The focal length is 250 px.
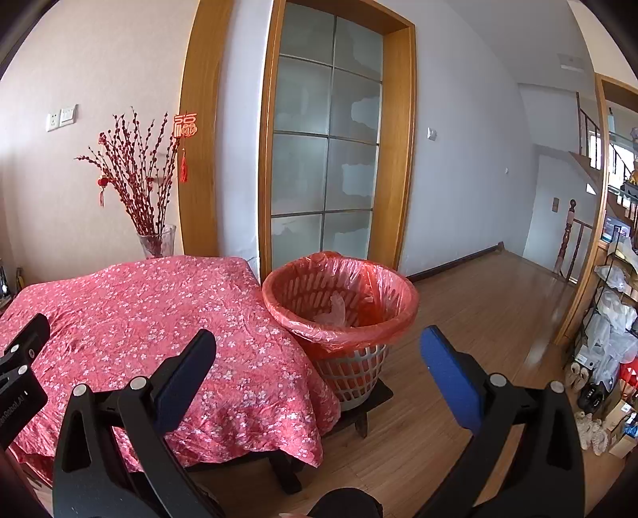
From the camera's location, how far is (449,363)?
8.2 cm

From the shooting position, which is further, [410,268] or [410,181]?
[410,268]

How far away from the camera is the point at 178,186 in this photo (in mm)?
861

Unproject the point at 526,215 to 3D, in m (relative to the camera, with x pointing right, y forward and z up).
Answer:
(4.223, 3.616, 0.885)

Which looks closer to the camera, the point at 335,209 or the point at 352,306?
the point at 352,306

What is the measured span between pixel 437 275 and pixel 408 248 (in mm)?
616

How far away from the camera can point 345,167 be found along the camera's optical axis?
1.603 m

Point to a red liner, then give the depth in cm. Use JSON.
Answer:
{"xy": [341, 315], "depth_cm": 54.1}

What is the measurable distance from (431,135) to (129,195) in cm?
182.9

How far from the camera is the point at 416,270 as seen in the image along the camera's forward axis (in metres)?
1.967

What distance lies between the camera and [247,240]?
1129 millimetres

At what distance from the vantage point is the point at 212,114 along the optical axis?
0.814 metres

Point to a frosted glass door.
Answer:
(325, 159)

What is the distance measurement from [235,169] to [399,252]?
4.107 ft

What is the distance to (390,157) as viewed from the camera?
1562 mm

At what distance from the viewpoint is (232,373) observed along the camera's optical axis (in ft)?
0.851

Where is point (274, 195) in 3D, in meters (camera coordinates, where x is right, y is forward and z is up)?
(-0.260, 1.432, 0.384)

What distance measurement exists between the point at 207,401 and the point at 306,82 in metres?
1.595

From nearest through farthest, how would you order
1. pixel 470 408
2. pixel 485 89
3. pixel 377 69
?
pixel 470 408 < pixel 377 69 < pixel 485 89
